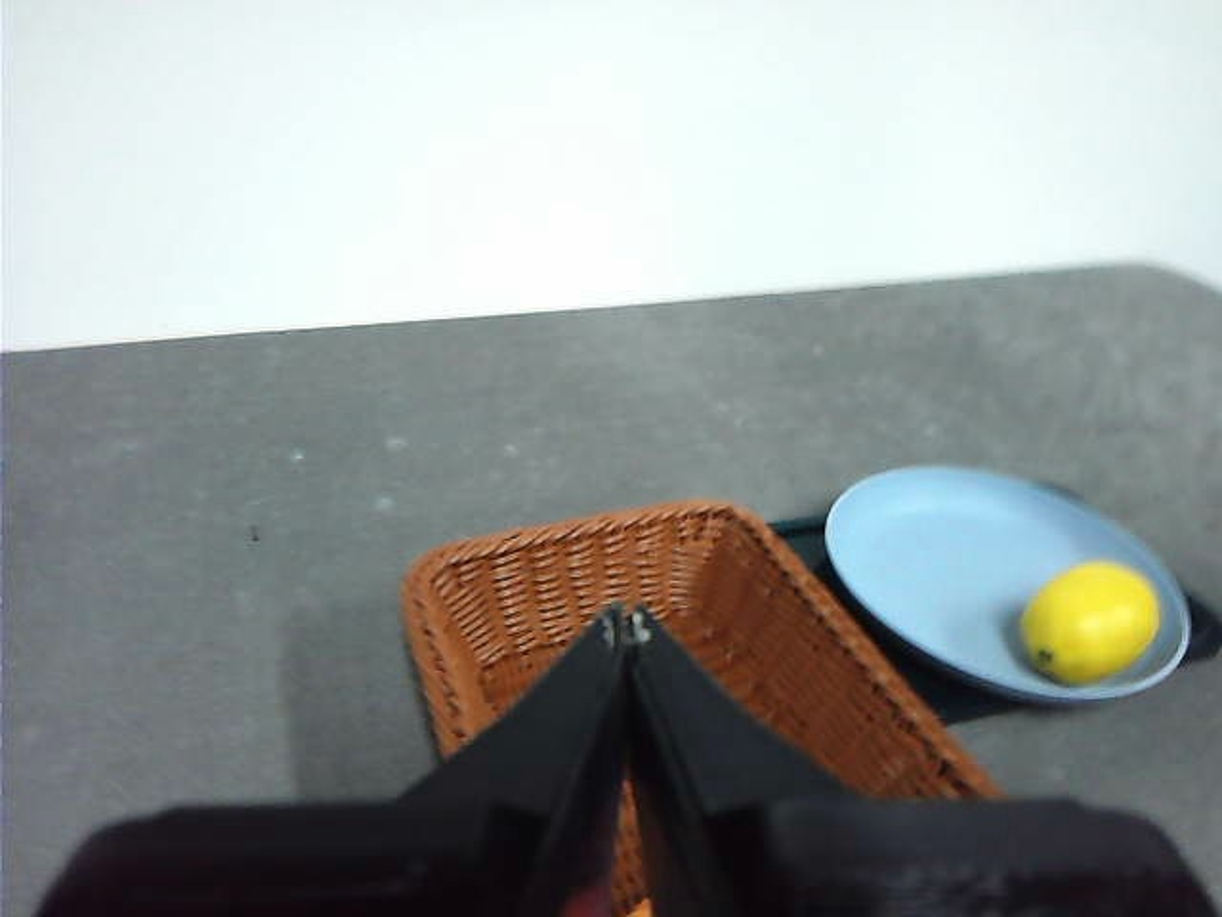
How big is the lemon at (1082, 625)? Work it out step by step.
Real span ~ 7.3 cm
Edges: (1029, 652), (1154, 590)
Apparent span = sqrt((1154 - 1029)**2 + (652 - 590)**2) = 140 px
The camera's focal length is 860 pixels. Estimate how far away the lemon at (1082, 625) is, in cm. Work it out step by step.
Distance from the camera = focal length * real span / apparent span = 860 * 7.3 / 140 = 44.8 cm
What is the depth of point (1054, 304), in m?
0.942
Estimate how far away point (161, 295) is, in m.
0.678
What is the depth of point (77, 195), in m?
0.619
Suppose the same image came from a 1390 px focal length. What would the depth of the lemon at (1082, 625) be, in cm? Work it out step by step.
Distance from the camera = focal length * real span / apparent span = 1390 * 7.3 / 140 = 72.5 cm
